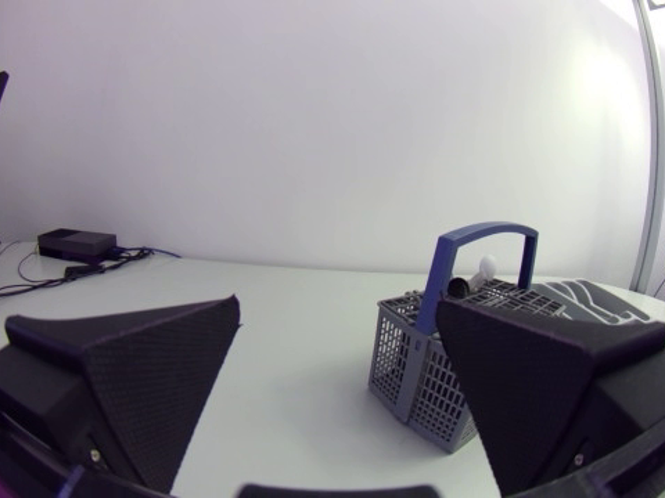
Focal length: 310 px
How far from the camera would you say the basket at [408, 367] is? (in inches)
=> 11.2 in
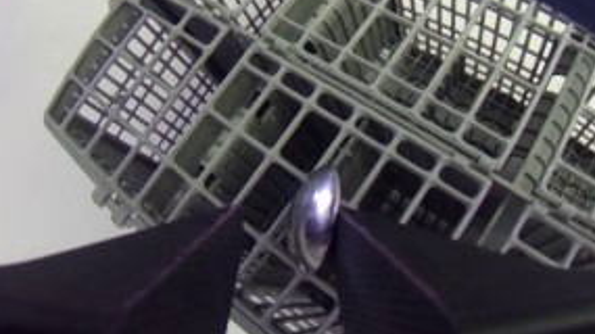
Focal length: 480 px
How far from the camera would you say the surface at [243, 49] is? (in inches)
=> 6.2 in
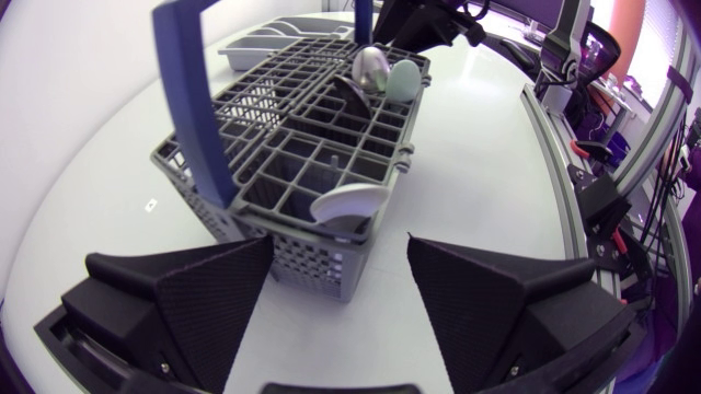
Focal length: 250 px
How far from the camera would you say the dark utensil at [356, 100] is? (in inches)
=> 5.2 in
